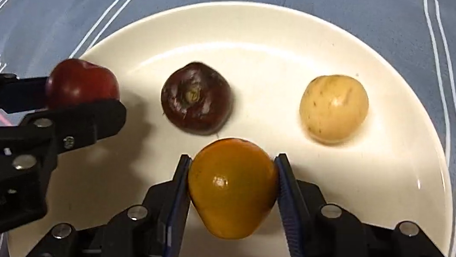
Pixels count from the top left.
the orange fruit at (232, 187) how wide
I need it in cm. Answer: 3.7 cm.
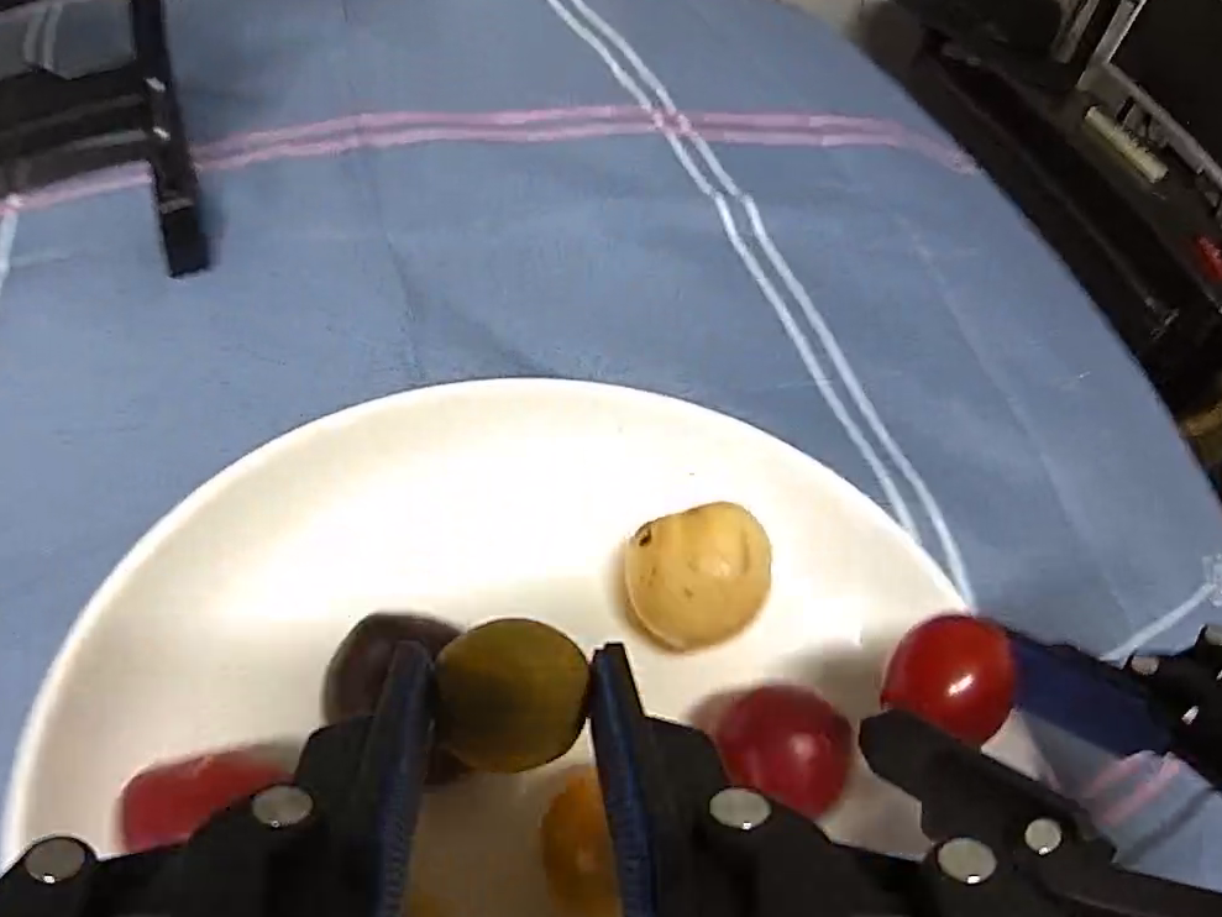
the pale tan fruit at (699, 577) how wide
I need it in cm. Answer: 4.0 cm.
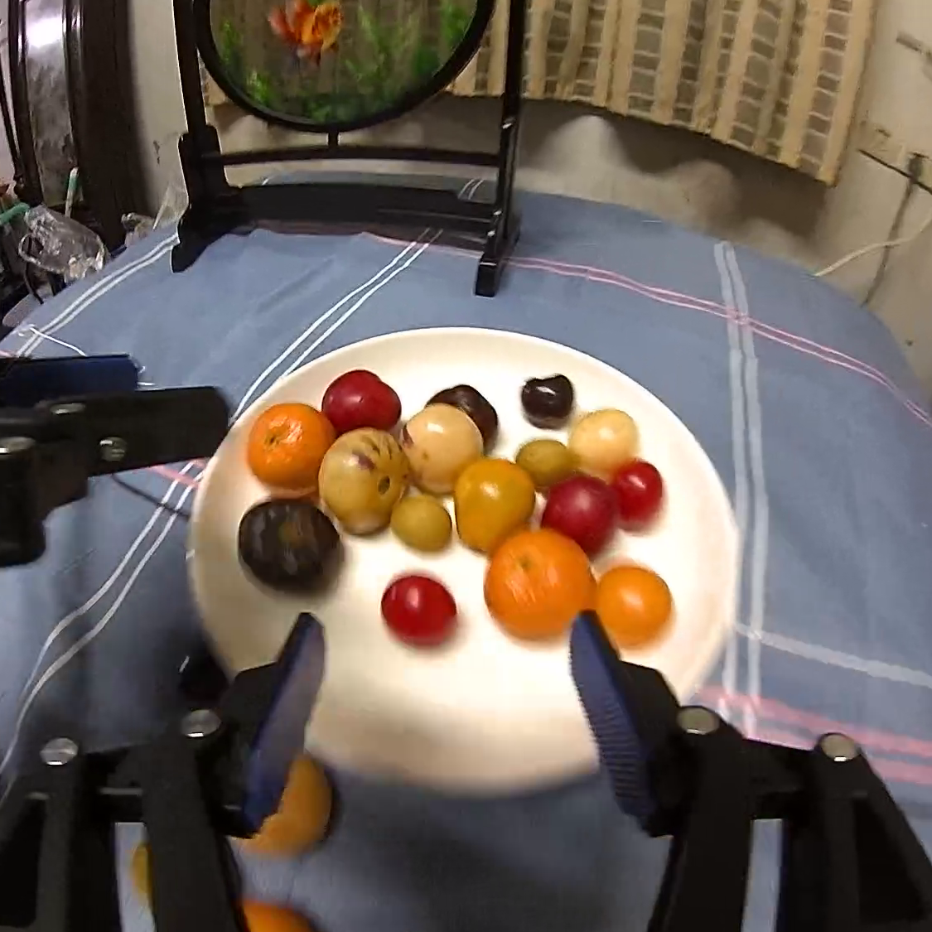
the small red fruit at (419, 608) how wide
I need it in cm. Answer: 3.0 cm.
